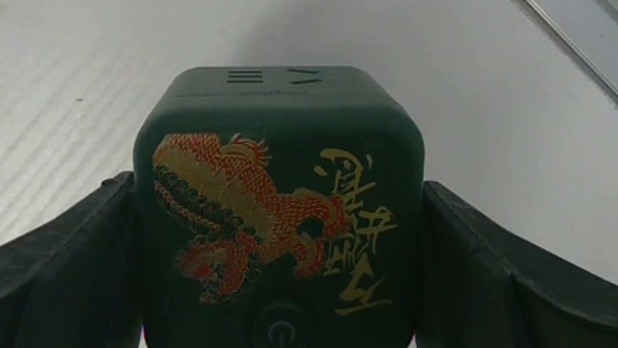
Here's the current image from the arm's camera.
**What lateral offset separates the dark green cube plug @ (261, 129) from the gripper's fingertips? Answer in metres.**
0.002 m to the left.

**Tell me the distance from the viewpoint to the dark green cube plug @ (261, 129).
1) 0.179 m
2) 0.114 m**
2)

